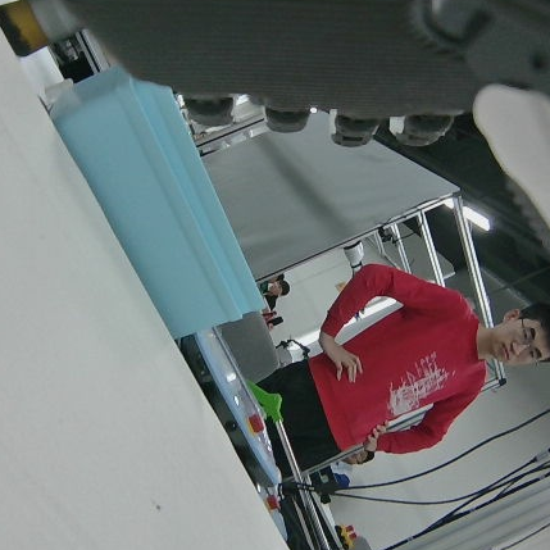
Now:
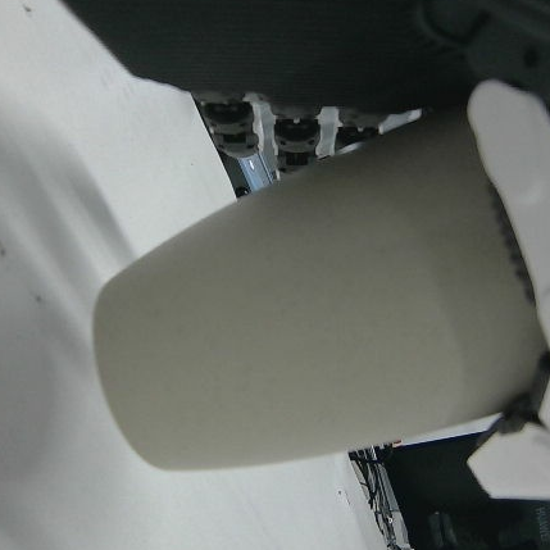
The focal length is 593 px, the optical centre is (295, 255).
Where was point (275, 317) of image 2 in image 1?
out of view
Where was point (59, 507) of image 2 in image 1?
out of view
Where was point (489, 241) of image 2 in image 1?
out of view
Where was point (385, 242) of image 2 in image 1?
out of view
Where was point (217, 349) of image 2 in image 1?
out of view
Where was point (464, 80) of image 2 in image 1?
on the gripper
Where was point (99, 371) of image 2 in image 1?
out of view
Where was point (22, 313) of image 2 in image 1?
out of view
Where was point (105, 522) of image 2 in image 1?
out of view
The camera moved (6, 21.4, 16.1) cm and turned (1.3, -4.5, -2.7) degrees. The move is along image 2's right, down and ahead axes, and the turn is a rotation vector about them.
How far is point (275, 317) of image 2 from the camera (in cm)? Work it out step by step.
In image 1: out of view, so can't triangulate
Estimated depth ≈ 11.2 cm
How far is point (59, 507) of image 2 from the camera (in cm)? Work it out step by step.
In image 1: out of view, so can't triangulate
Estimated depth ≈ 17.4 cm
